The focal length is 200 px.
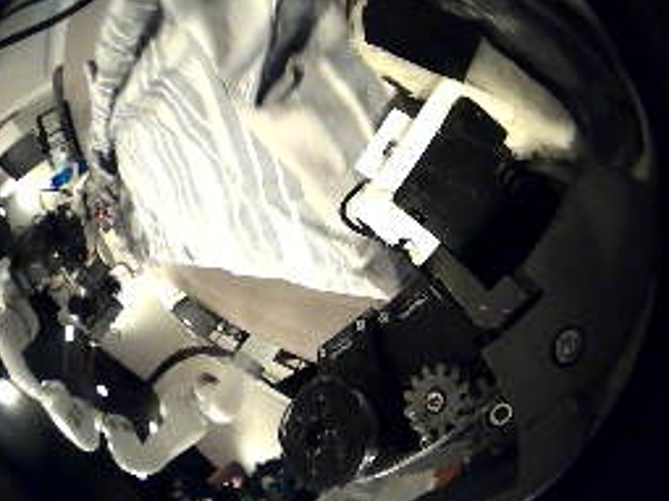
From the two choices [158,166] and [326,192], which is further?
[158,166]

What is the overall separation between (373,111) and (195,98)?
121 mm

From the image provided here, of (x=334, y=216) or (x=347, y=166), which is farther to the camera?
(x=334, y=216)

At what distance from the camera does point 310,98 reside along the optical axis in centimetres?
7.6

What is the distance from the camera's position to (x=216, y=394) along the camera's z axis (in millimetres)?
389

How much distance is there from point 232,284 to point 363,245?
0.229 meters

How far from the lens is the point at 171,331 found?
2.928m

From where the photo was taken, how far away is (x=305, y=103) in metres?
0.079

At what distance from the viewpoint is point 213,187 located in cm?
13.9

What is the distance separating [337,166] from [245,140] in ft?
0.202

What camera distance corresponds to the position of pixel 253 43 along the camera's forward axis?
5.9 cm

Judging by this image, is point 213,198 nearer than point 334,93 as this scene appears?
No

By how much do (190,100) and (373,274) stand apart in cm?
18.2

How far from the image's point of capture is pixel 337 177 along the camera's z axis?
0.101 meters

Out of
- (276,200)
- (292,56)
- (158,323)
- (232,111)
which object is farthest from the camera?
(158,323)

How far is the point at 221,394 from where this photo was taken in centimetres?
39.2

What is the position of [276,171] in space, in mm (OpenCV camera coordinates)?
(-34, -48, 111)

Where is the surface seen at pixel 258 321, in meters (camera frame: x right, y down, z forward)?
(-0.132, 0.132, 0.335)

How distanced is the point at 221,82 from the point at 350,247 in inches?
5.24

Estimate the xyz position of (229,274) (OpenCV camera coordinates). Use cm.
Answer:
(-14.2, 3.6, 24.8)

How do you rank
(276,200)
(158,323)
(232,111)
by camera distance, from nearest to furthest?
1. (232,111)
2. (276,200)
3. (158,323)

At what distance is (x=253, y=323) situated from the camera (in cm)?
36.3

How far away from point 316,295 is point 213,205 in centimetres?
12.7
